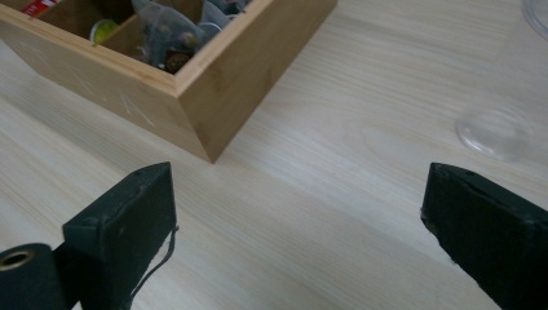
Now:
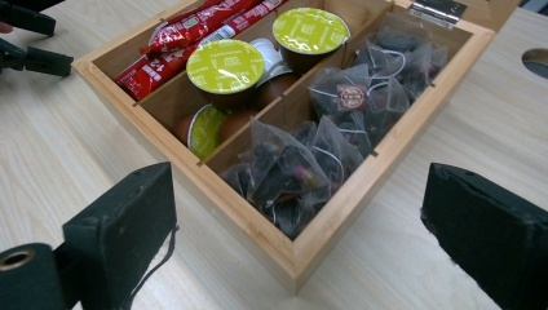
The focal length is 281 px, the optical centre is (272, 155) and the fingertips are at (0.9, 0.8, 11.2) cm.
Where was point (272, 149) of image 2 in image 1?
[156, 23]
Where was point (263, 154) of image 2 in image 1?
[150, 30]
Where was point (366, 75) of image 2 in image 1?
out of view
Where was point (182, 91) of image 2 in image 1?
[80, 11]
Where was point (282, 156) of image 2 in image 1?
[165, 26]
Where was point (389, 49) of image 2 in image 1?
out of view
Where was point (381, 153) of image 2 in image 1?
[249, 9]
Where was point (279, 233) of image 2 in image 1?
[163, 72]
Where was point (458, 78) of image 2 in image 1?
out of view
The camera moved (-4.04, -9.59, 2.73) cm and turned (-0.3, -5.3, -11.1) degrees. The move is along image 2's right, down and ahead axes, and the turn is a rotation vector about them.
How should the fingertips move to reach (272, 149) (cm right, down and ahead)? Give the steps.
Match in image 1: (156, 23)
Lens distortion: small
With the camera's turn undone = (156, 23) rotated by (0.3, 5.3, 11.1) degrees = (212, 8)
Disparity in y = 8 - 149 = -141 px
Pixels from centre = 8 - 155 = -147 px
Depth = (focal length × move down - pixels from centre × move ahead) / disparity = (281 × (-9.59) - (-147) × 2.73) / (-141) = (-2694.79 - (-401.31)) / (-141) = -2293.48 / (-141) = 16.3 cm
Right of the camera = (x - centre x) × depth / focal length = (272 - 272) × 16.3 / 281 = 0.0 cm
Down from the camera = (y - centre y) × depth / focal length = (149 - 155) × 16.3 / 281 = -0.3 cm
From the fingertips = (right, down, depth) - fingertips = (0.0, -0.3, 16.3) - (0.9, 0.8, 11.2) = (-0.9, -1.1, 5.1) cm
Would closing now pinch that exact spot? no
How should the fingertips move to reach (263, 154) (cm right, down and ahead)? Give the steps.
Match in image 1: (150, 30)
Lens distortion: small
With the camera's turn undone = (150, 30) rotated by (0.3, 5.3, 11.1) degrees = (205, 14)
Disparity in y = 14 - 154 = -140 px
Pixels from centre = 14 - 155 = -141 px
Depth = (focal length × move down - pixels from centre × move ahead) / disparity = (281 × (-9.59) - (-141) × 2.73) / (-140) = (-2694.79 - (-384.93)) / (-140) = -2309.86 / (-140) = 16.5 cm
Right of the camera = (x - centre x) × depth / focal length = (263 - 272) × 16.5 / 281 = -0.5 cm
Down from the camera = (y - centre y) × depth / focal length = (154 - 155) × 16.5 / 281 = -0.1 cm
From the fingertips = (right, down, depth) - fingertips = (-0.5, -0.1, 16.5) - (0.9, 0.8, 11.2) = (-1.4, -0.9, 5.3) cm
Would closing now pinch that exact spot? no
